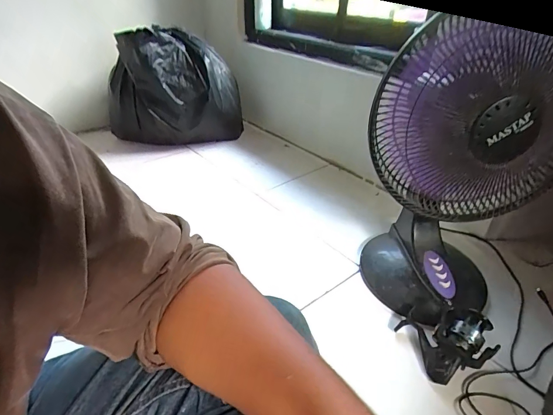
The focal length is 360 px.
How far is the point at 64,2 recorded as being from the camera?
3.931 feet

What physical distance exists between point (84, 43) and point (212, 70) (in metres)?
0.449

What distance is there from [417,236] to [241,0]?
3.536 feet

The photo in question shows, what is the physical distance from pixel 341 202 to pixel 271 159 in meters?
0.466

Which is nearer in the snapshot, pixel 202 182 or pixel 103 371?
pixel 103 371

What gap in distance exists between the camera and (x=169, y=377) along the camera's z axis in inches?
13.09

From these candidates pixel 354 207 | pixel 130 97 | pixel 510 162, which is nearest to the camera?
pixel 510 162

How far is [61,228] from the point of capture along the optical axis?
0.747 ft

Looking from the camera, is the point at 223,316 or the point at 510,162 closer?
the point at 223,316

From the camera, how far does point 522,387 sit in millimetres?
575

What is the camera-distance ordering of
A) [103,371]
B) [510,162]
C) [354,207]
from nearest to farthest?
[103,371], [510,162], [354,207]

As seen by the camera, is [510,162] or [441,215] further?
[441,215]

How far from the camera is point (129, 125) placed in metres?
1.325

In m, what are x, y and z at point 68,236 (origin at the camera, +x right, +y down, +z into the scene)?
(-0.134, 0.019, 0.232)

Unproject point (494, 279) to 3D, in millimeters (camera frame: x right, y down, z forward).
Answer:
(470, 155, 772)

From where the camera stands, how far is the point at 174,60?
1180 mm

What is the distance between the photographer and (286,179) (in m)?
1.121

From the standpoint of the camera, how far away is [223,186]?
47.50 inches

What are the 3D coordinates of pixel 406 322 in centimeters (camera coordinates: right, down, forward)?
(24.1, 21.2, 66.1)

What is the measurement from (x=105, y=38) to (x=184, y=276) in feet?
3.858

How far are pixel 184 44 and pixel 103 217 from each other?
3.588ft

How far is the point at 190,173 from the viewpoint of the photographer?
1.348 m

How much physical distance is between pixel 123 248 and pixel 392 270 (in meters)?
0.601
